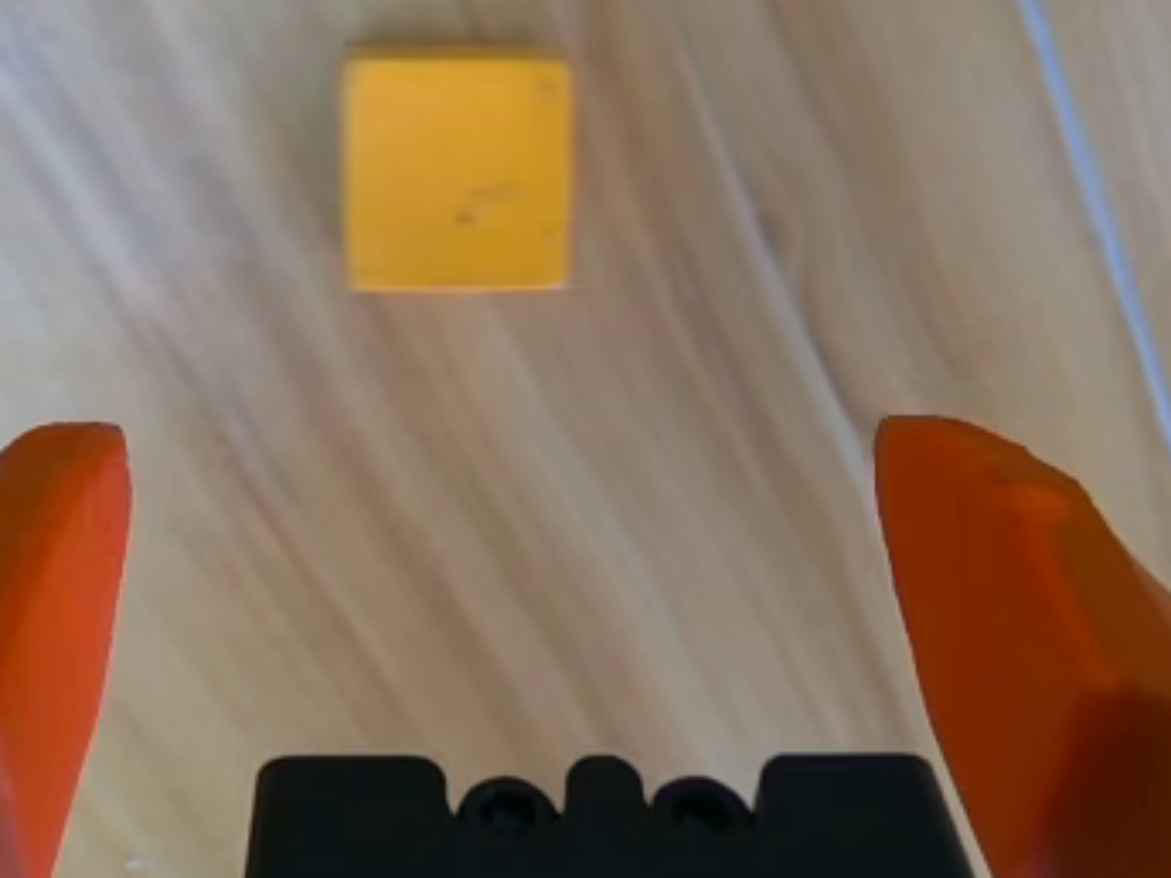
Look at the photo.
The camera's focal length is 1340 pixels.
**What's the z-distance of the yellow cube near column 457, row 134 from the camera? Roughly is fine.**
23 cm, roughly.

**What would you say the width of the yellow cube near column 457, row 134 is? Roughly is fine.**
Something like 4 cm.

